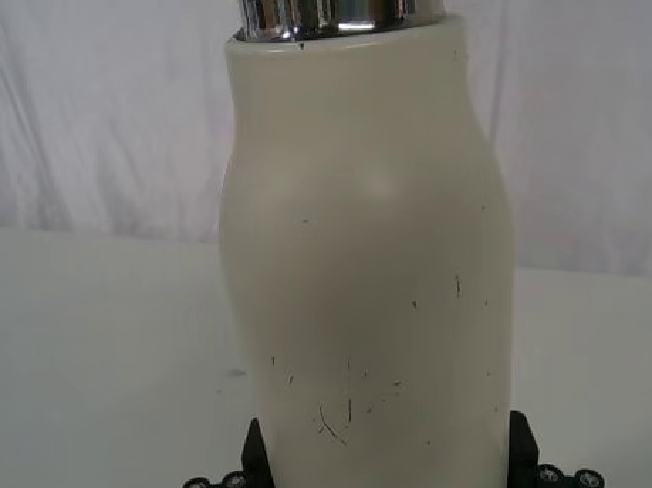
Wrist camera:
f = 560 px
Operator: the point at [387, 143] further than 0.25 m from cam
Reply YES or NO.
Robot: NO
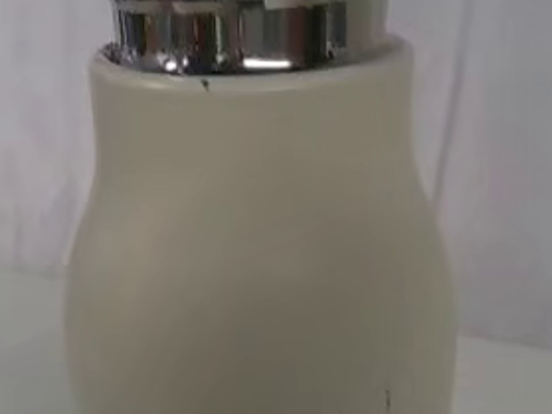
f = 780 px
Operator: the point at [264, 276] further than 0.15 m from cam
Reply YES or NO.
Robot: NO
